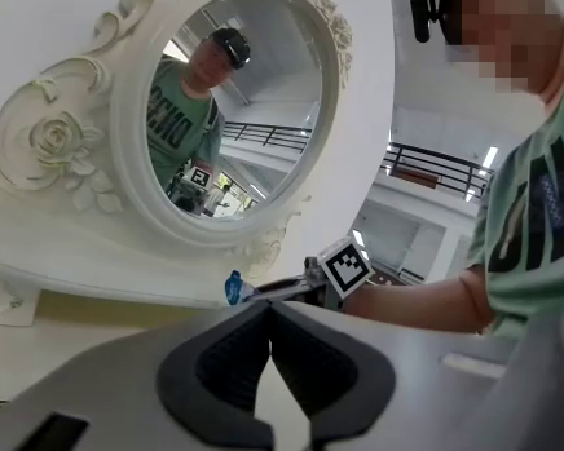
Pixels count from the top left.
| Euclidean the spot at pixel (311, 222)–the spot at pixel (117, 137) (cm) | 62.6 |
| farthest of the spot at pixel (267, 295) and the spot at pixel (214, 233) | spot at pixel (214, 233) |
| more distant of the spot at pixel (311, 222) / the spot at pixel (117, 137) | spot at pixel (311, 222) |
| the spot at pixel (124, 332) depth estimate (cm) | 22.1 |
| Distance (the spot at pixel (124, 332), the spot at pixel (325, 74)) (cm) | 77.6 |
